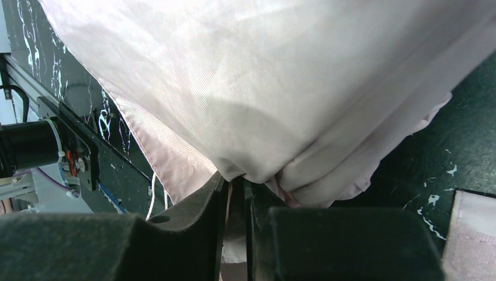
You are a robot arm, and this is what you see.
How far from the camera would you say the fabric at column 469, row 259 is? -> Maybe 9.5 cm.
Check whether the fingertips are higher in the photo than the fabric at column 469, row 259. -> Yes.
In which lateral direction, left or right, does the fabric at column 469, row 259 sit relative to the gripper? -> Should be right.
